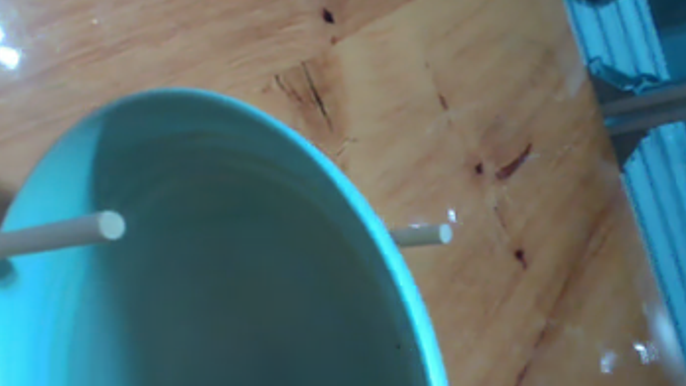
Prompt: So how far away from us is the dish at (196, 349) in this picture? Roughly is fine.
Response: 29 cm

Prompt: Depth to the spot at pixel (665, 347), please. Roughly is fine.
Response: 90 cm

Prompt: Compute the norm of the vector from the dish at (196, 349) to the spot at pixel (541, 26). Roughly is fine.
Response: 57 cm

Prompt: Estimate depth: the spot at pixel (298, 253). Roughly is fine.
Response: 24 cm

Prompt: How far from the camera would you say the spot at pixel (541, 26) is? Roughly is fine.
Response: 78 cm

Prompt: In three-dimensional space, how far apart are the spot at pixel (519, 270) and the spot at pixel (665, 347)? Roughly is fine.
Response: 30 cm

Prompt: How far from the camera would you say the spot at pixel (292, 329) is? Roughly is fine.
Response: 24 cm

